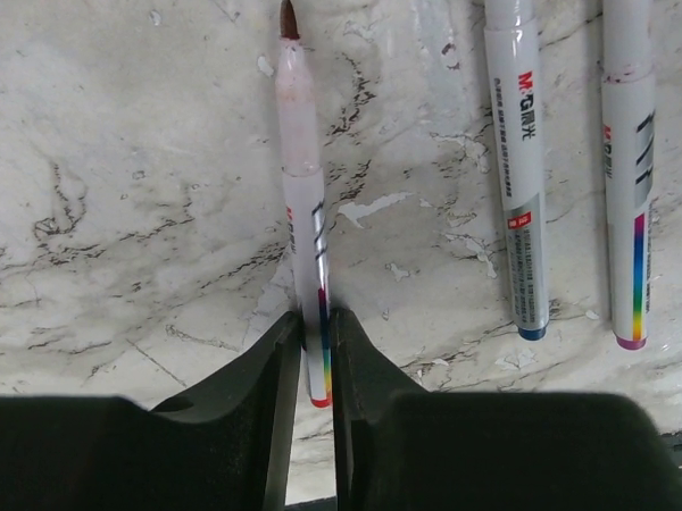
camera depth of the purple-ended pen at column 629, row 155:
4.1 in
viewer distance to the blue-ended pen at column 515, row 155:
4.1 in
depth reading for the marble desk at column 107, row 155:
4.3 in
distance from camera to the red-tipped pen at column 300, row 155:
4.2 in
distance the red-tipped pen at column 300, row 155 to the marble desk at column 107, row 155:
1.9 in
the purple-ended pen at column 629, row 155 to point column 118, row 43 dist:
4.6 in
